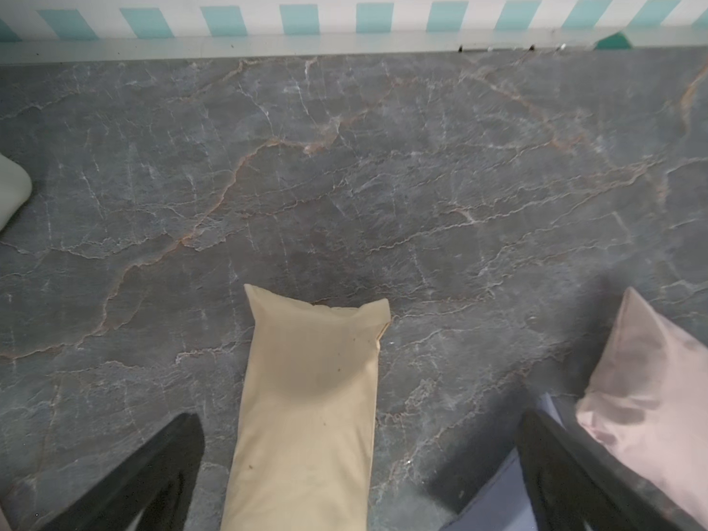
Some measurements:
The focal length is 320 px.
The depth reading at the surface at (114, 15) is 24.1 cm.
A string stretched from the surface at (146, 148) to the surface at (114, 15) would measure 11.6 cm.
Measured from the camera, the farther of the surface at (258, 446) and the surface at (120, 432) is the surface at (120, 432).
